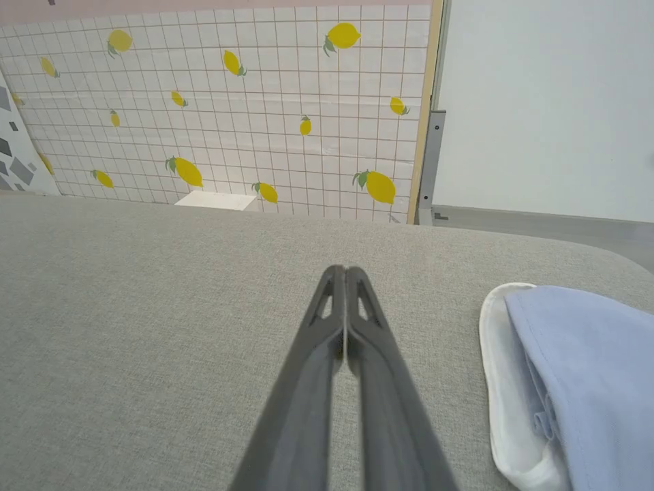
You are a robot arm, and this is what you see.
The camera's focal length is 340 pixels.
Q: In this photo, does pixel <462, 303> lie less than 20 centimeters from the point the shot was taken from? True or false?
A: False
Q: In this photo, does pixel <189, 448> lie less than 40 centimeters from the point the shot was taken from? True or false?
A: True
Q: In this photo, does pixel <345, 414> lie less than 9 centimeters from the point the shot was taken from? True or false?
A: False
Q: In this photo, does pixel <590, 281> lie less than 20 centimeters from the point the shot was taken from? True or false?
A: False
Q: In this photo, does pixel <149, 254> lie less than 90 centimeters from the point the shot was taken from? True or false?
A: True
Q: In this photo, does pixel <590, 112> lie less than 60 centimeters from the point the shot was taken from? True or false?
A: False
